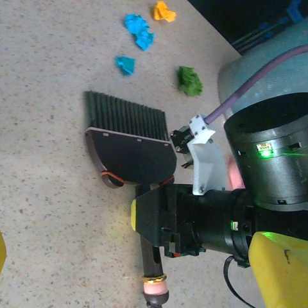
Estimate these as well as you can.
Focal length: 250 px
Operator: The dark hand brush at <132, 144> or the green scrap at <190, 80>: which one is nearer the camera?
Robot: dark hand brush
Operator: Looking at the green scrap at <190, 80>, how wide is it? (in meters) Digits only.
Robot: 0.04
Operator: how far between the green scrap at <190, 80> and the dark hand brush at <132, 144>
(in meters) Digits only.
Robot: 0.19
